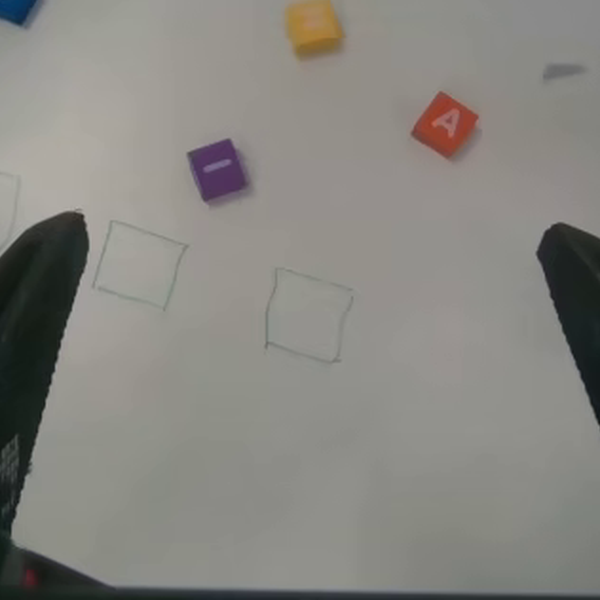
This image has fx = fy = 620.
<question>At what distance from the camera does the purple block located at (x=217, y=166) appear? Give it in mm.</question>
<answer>around 385mm</answer>
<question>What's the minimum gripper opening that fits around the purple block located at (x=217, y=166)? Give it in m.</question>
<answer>around 0.030m</answer>
